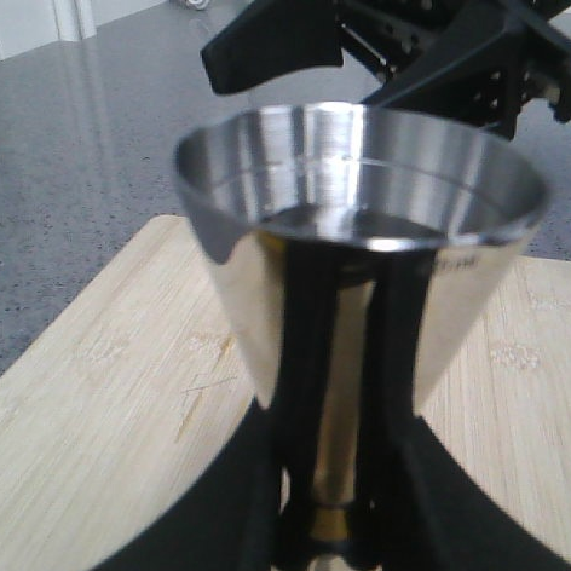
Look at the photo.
Input: sideways + vertical offset from gripper axis to the jigger at (x=359, y=229)
(A) right 5 mm / up 40 mm
(B) right 5 mm / down 40 mm
Output: (A) right 5 mm / up 40 mm
Input: What's the approach-axis offset to the jigger at (x=359, y=229) from the fingertips, in millimetres? No need to be exact.
Output: 5 mm
